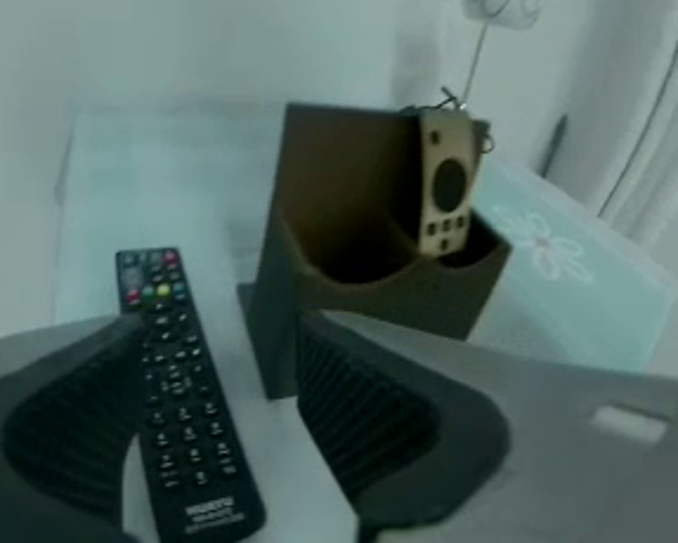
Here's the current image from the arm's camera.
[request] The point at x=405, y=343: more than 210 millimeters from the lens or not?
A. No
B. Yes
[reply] A
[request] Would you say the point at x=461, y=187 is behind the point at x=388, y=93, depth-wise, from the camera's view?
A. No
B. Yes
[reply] A
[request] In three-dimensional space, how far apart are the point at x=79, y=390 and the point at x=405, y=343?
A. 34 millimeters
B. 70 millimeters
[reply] B
